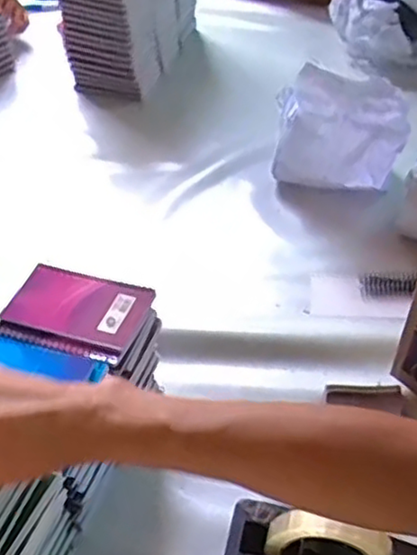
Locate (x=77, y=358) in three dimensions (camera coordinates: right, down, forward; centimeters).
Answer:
(-11.8, 7.6, 62.4)

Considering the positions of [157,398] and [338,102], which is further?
[338,102]

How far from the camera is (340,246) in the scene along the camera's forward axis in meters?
1.01

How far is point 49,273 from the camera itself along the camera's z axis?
71.8 cm

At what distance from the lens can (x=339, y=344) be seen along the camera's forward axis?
835 millimetres

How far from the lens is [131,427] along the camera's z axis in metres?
0.35

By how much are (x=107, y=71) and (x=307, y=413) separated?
1054 mm

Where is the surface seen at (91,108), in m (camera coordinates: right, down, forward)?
(-0.210, -0.299, 1.332)

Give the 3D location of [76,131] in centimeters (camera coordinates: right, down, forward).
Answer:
(-23.6, -25.4, 131.5)

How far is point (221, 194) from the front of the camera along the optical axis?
1203 mm

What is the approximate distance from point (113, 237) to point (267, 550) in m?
0.82

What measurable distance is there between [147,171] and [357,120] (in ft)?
1.27

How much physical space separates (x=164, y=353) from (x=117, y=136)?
579mm

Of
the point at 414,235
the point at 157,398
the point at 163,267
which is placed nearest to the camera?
the point at 157,398

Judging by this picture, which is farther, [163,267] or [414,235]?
[163,267]

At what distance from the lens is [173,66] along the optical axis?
1431mm

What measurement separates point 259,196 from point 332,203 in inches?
4.69

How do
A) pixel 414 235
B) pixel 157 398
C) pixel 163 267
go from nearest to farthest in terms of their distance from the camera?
pixel 157 398, pixel 414 235, pixel 163 267

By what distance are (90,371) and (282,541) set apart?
228 millimetres

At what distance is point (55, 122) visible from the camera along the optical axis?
4.494 feet

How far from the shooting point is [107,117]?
4.281 ft

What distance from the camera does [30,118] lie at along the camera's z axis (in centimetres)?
141.4
